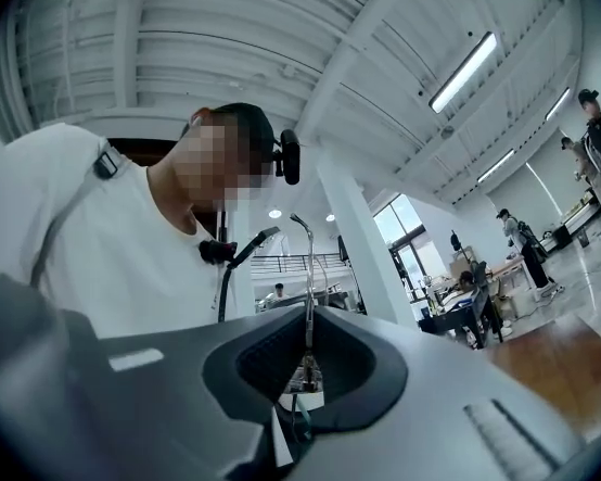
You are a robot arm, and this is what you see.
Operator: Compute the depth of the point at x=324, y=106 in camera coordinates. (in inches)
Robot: 47.5 in
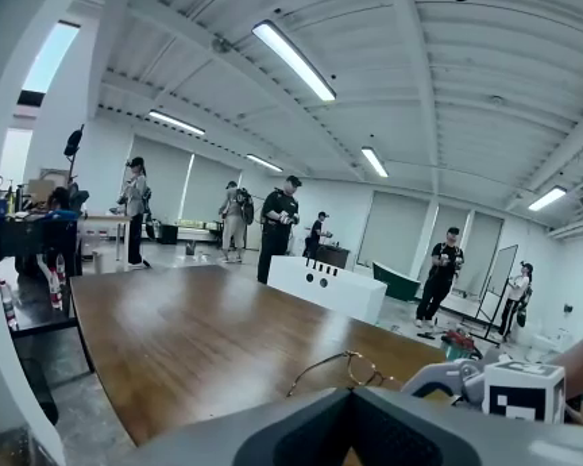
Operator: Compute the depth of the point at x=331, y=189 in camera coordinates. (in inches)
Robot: 209.8 in
